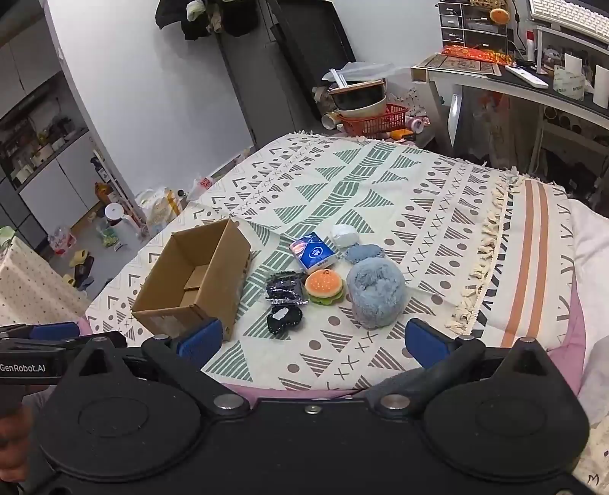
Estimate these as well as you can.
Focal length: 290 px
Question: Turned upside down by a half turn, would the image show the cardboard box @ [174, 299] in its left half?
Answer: No.

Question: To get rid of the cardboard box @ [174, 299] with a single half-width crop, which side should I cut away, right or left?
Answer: Left.

